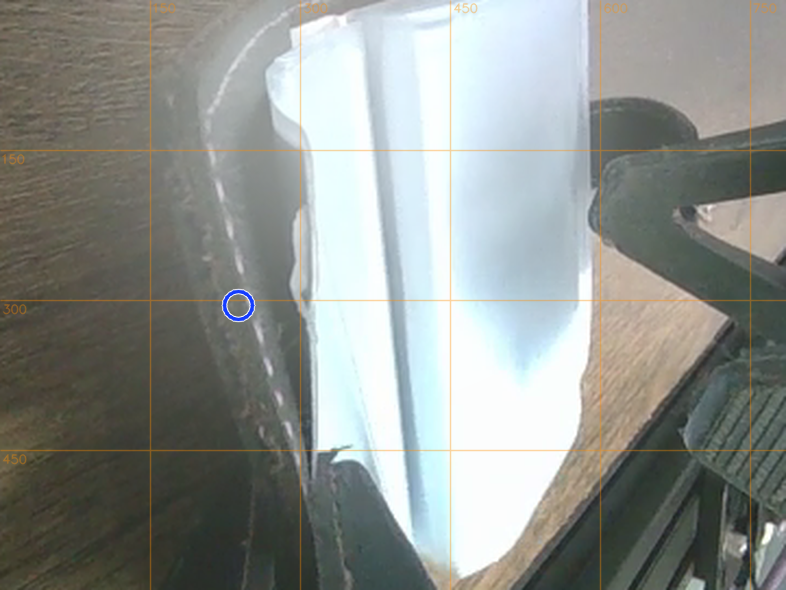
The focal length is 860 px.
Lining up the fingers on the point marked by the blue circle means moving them 1 cm left and 2 cm up.
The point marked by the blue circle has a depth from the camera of 9 cm.
